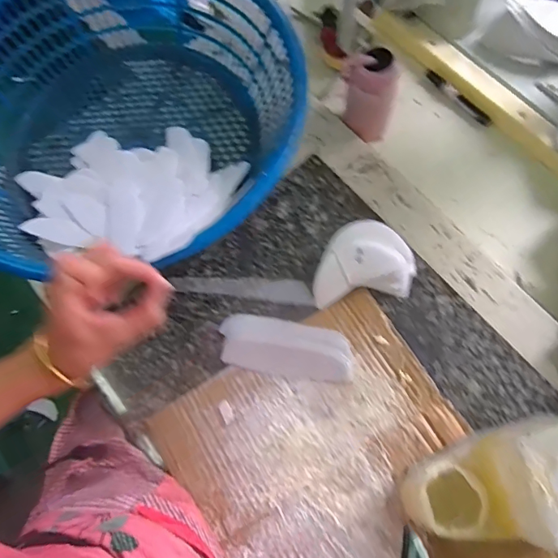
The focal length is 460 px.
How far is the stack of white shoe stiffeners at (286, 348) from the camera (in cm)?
59.9
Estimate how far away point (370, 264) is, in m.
0.585
